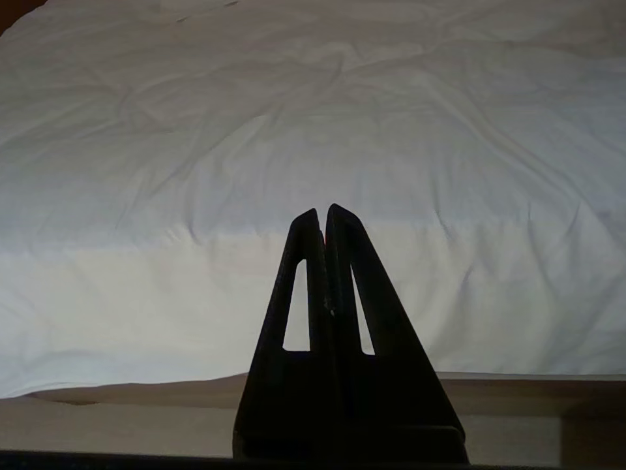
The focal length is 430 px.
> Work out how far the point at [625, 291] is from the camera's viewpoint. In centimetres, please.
approx. 38.5 centimetres
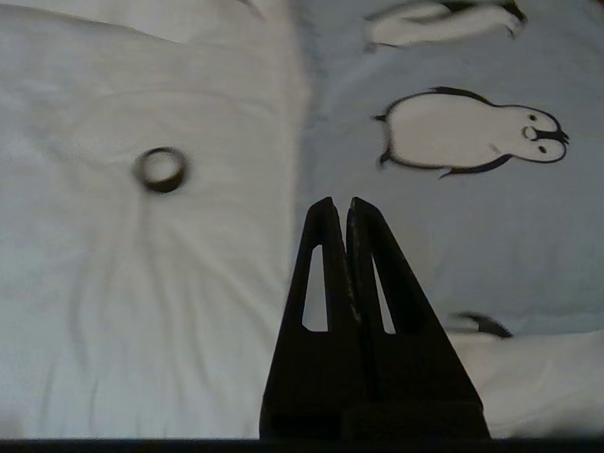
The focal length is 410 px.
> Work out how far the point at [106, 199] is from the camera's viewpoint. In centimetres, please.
approx. 45.2 centimetres
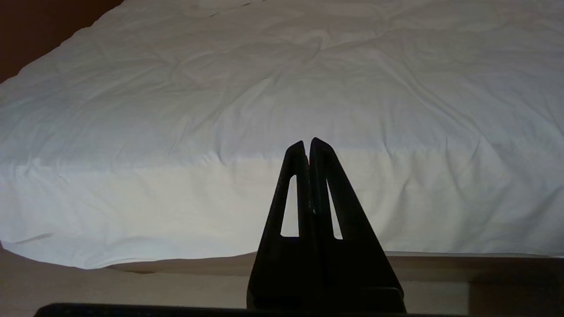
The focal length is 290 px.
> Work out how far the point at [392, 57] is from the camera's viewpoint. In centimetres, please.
approx. 47.2 centimetres
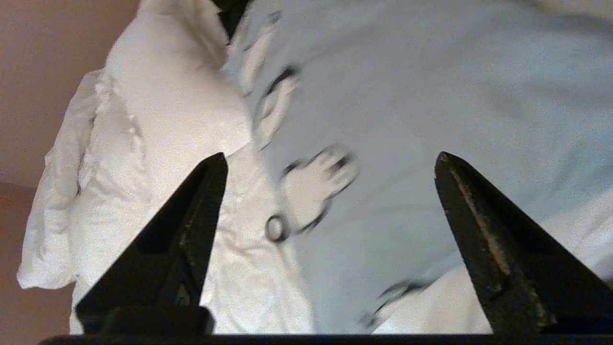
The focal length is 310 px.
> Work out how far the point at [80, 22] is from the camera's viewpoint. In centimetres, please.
approx. 186.3 centimetres
